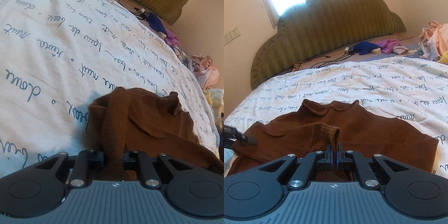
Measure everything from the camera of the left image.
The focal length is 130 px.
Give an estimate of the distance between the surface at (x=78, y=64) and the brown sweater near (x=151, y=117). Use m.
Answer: 0.158 m
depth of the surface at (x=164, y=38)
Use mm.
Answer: 775 mm
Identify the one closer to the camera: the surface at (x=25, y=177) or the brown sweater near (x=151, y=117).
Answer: the surface at (x=25, y=177)
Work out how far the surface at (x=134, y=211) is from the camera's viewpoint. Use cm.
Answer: 4.1 cm
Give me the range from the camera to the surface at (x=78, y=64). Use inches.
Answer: 6.6 in
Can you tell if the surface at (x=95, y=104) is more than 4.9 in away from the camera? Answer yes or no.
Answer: yes
